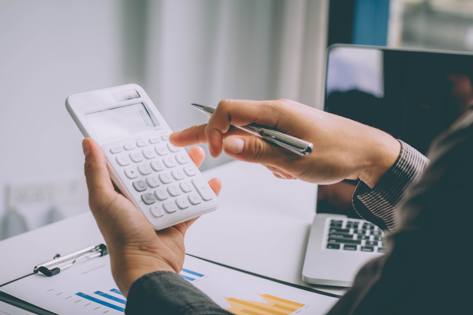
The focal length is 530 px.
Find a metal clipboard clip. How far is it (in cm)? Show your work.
Location: (70, 259)
Endpoints: (33, 272), (106, 246)
Apparent span = √((106 − 33)² + (272 − 246)²) = 77 px
Actual span ≈ 8.2 cm
Distance from the camera = focal length × actual span ÷ apparent span = 530 × 8.2 ÷ 77 = 56.4 cm
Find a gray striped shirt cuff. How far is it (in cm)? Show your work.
Location: (390, 189)
Endpoints: (366, 219), (418, 151)
Apparent span = √((418 − 366)² + (219 − 151)²) = 86 px
Actual span ≈ 8.2 cm
Distance from the camera = focal length × actual span ÷ apparent span = 530 × 8.2 ÷ 86 = 50.5 cm
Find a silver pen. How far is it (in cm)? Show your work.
Location: (269, 135)
Endpoints: (192, 104), (312, 151)
Apparent span = √((312 − 192)² + (151 − 104)²) = 129 px
Actual span ≈ 11.3 cm
Distance from the camera = focal length × actual span ÷ apparent span = 530 × 11.3 ÷ 129 = 46.4 cm
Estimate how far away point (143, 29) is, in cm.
79.0
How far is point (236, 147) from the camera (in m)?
0.47
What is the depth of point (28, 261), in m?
0.58
